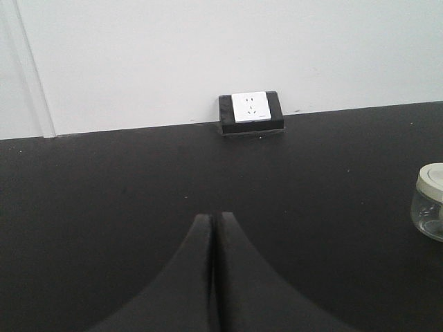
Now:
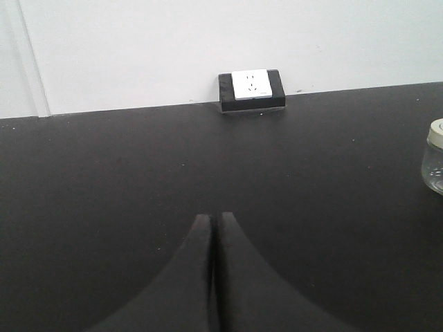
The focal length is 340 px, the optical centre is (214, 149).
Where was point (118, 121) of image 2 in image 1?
[121, 143]
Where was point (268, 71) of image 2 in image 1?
[267, 93]
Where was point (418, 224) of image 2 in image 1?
[405, 266]
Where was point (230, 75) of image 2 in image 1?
[230, 97]
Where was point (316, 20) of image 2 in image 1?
[314, 44]
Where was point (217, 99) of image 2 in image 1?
[217, 120]
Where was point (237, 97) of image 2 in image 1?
[237, 120]
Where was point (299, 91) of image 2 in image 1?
[297, 111]
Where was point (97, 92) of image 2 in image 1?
[100, 112]
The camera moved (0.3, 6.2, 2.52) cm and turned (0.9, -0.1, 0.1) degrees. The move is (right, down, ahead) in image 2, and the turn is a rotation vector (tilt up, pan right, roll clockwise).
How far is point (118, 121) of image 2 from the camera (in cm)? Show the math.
In image 1: (121, 143)
Lens distortion: small
Without the rotation = (121, 143) rotated by (-0.9, 0.1, -0.1) degrees = (122, 149)
Parallax in y = 149 − 121 = 28 px
Pixels from centre = 149 − 149 = 0 px
Depth = (focal length × move down − pixels from centre × move ahead) / parallax = (340 × 6.2 − 0 × 2.52) / 28 = (2108 − 0) / 28 = 2108 / 28 = 75.3 cm
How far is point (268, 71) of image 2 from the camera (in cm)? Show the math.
In image 1: (267, 93)
Lens distortion: small
Without the rotation = (267, 93) rotated by (-0.9, 0.1, -0.1) degrees = (267, 98)
Parallax in y = 98 − 71 = 27 px
Pixels from centre = 98 − 149 = -51 px
Depth = (focal length × move down − pixels from centre × move ahead) / parallax = (340 × 6.2 − (-51) × 2.52) / 27 = (2108 − (-128.52)) / 27 = 2236.52 / 27 = 82.8 cm
